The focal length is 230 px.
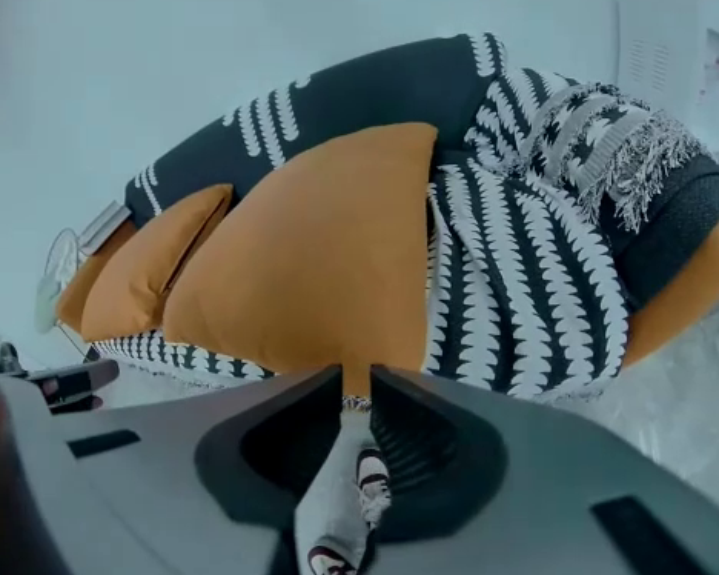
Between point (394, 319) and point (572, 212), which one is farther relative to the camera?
point (572, 212)

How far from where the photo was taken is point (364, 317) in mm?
187

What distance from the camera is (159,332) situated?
1.402ft

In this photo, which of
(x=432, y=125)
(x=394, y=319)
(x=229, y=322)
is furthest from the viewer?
(x=432, y=125)

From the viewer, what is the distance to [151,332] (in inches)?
17.30

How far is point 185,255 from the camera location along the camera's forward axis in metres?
0.444

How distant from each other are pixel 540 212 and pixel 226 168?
0.816m

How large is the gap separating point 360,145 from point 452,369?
366 millimetres

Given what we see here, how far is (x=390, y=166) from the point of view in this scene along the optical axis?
0.294 metres

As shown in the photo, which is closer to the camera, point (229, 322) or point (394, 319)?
point (394, 319)

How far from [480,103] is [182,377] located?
89.8 cm

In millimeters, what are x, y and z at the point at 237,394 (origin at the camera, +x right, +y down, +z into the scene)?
(-43, 39, 75)

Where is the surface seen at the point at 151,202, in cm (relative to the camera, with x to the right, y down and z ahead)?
(-87.7, -32.9, 72.9)

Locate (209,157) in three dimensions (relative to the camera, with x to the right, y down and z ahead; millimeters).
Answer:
(-491, -408, 598)

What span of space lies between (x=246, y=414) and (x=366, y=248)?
17.3 centimetres

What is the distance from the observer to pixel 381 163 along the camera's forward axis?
0.298 metres

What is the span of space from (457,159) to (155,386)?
3.089 ft

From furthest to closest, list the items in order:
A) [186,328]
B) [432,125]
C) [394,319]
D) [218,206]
[218,206]
[432,125]
[186,328]
[394,319]

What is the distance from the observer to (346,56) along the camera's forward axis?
0.421 metres

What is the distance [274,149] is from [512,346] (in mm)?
697

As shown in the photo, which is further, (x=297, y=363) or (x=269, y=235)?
(x=269, y=235)

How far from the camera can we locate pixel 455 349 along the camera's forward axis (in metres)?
0.259

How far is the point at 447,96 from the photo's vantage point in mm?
416
